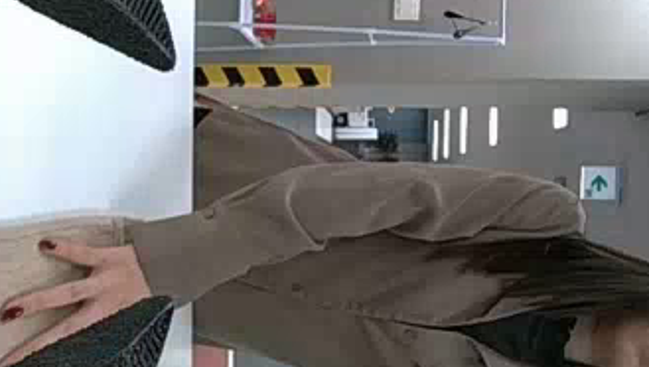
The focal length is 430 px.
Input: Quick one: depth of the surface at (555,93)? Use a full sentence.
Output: The surface at (555,93) appears at a camera distance of 7.3 ft.
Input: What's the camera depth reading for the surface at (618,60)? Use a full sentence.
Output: From the lens, the surface at (618,60) is about 6.2 ft away.
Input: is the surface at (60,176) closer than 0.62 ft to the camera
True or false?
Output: False
